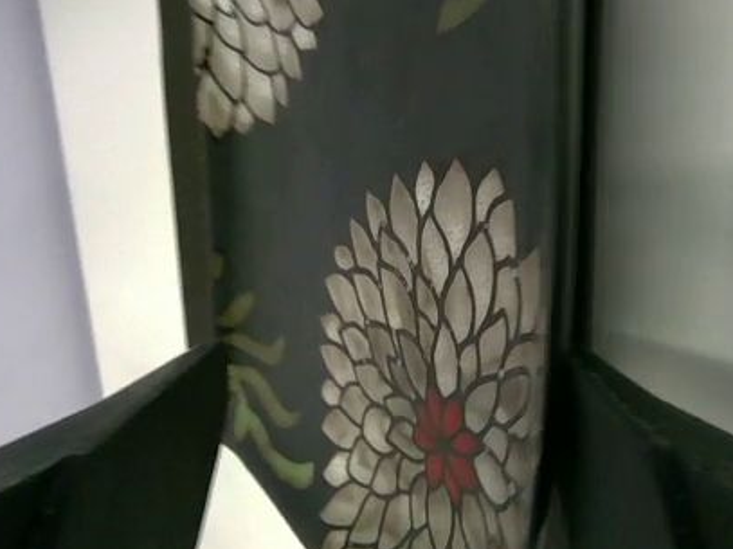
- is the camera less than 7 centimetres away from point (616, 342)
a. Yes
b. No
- b
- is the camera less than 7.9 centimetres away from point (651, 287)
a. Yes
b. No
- b
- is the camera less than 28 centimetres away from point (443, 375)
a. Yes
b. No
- a
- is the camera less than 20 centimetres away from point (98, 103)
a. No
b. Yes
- a
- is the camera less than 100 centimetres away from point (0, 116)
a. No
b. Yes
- b
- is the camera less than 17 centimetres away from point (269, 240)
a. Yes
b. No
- b
